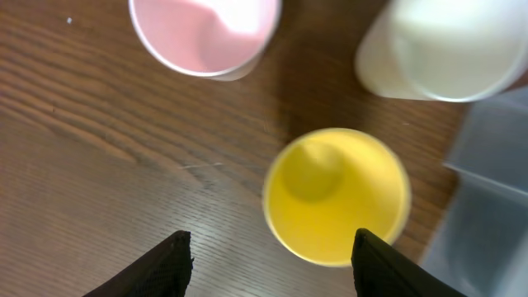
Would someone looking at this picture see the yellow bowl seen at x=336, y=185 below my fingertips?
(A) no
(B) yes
(A) no

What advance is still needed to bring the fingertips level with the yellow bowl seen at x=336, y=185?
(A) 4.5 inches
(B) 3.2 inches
(A) 4.5 inches

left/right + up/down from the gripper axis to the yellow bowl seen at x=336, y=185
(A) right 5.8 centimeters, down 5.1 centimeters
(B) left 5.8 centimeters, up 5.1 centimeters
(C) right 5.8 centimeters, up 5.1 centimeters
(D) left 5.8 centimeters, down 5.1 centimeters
(A) right 5.8 centimeters, down 5.1 centimeters

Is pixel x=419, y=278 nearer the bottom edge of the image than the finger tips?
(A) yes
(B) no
(A) yes

